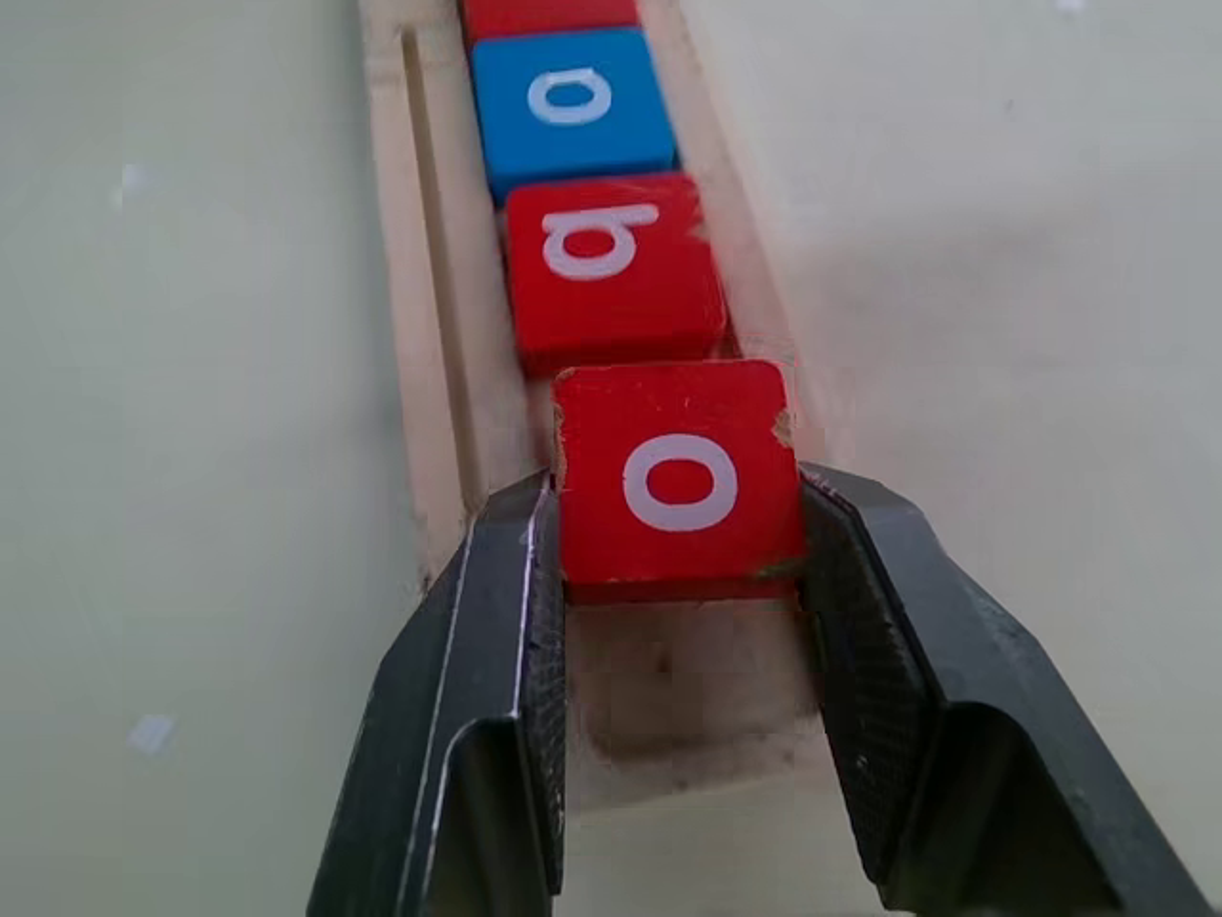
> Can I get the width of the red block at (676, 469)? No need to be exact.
3 cm
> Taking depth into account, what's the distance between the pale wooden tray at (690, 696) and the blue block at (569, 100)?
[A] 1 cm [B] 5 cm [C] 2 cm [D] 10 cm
[D]
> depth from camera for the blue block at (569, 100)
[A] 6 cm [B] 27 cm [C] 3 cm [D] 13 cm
[D]
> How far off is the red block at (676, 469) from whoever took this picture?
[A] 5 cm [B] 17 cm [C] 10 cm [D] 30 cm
[C]
